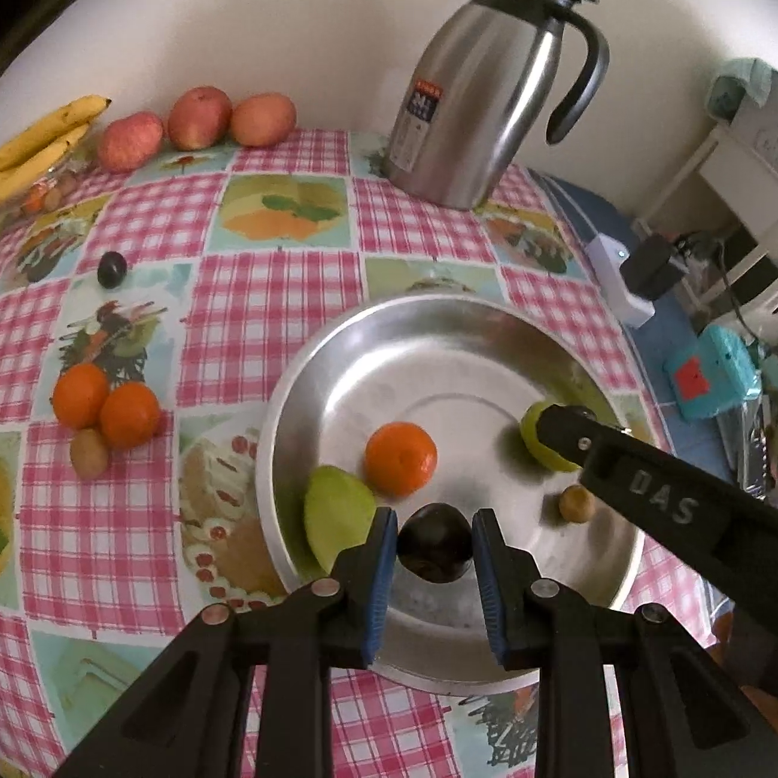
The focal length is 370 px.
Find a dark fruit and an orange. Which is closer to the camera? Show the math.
Dark fruit: pixel (435, 547), depth ≈ 11.7 cm
Orange: pixel (401, 452), depth ≈ 17.6 cm
Comparison: 11.7 < 17.6
Closer to the camera: dark fruit
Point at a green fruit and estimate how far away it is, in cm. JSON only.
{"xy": [339, 503], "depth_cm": 15.4}
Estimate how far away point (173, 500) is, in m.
0.156
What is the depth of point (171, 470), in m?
0.161
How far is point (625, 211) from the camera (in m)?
0.533
